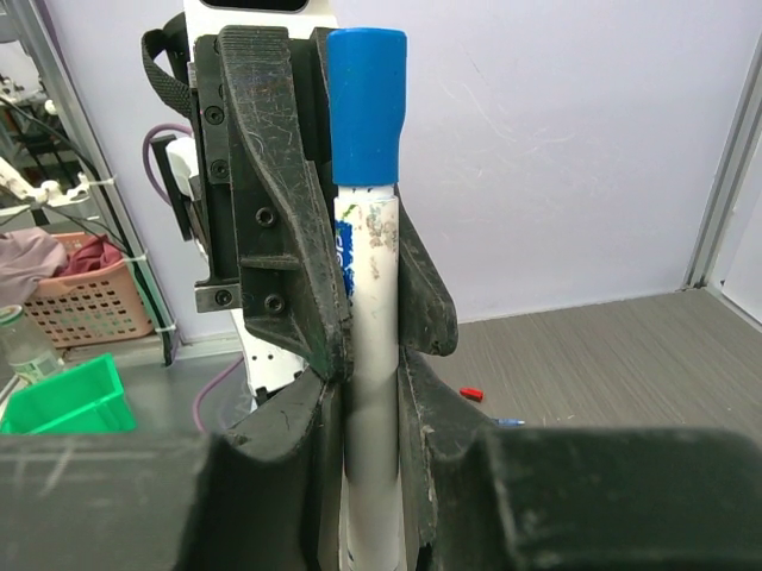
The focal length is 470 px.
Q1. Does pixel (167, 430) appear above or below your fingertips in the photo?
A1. Below

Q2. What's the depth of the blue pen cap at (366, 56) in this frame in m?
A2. About 0.09 m

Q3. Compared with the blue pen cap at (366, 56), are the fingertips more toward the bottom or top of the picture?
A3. Bottom

